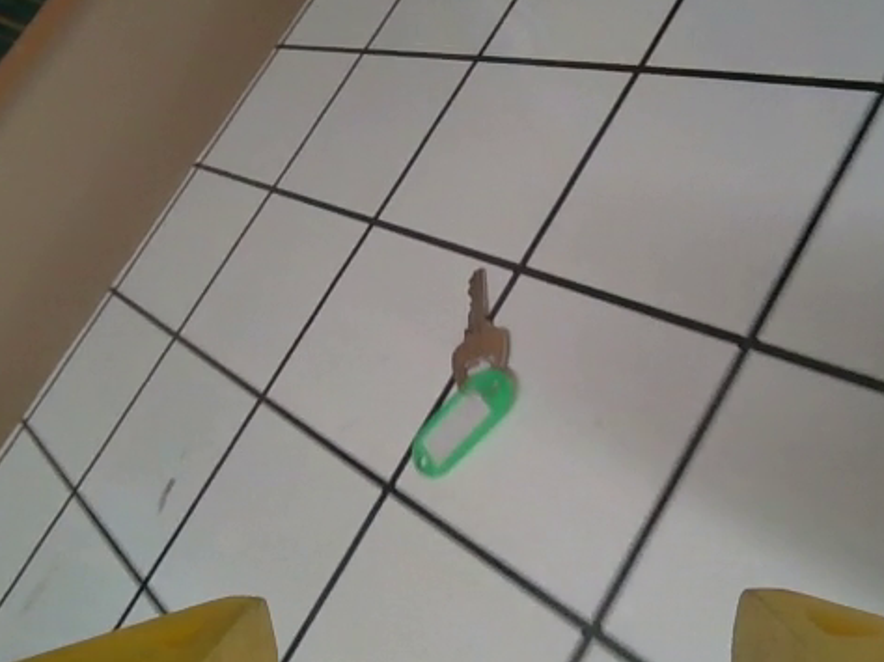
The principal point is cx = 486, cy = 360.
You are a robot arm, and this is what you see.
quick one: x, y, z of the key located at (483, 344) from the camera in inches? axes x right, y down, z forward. (0.0, -0.2, 11.3)
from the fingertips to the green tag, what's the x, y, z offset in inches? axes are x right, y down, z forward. (-0.3, -0.6, 7.2)
